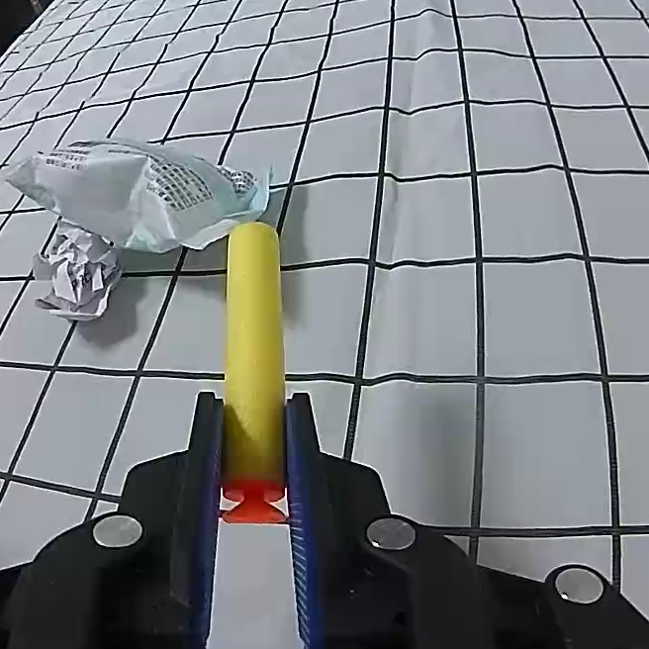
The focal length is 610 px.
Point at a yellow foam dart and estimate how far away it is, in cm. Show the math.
Position in the image: (252, 334)
Opposite edges: (225, 372), (285, 372)
Span in the image = 285 - 225 = 60 px
Actual span ≈ 1.2 cm
Depth = focal length * actual span / span in the image = 610 * 1.2 / 60 = 12.2 cm
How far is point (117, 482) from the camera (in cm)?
18.2
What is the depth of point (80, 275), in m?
0.227
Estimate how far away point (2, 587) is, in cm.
6.8
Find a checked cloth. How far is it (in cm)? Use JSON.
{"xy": [544, 216], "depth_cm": 20.3}
